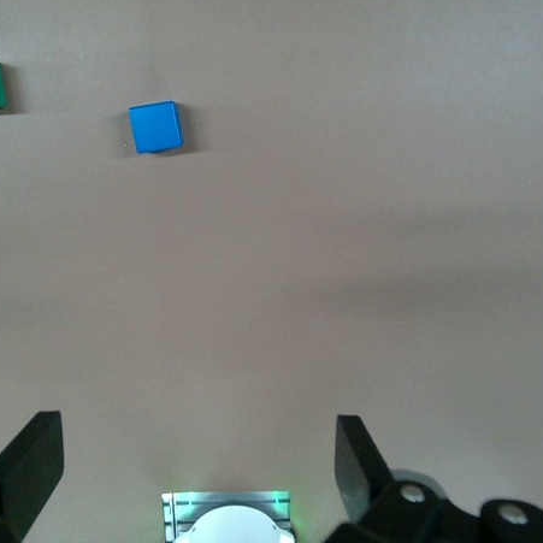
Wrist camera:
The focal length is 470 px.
What's the grasp width for the blue cube at <155, 124>? I need it in cm.
5.2 centimetres
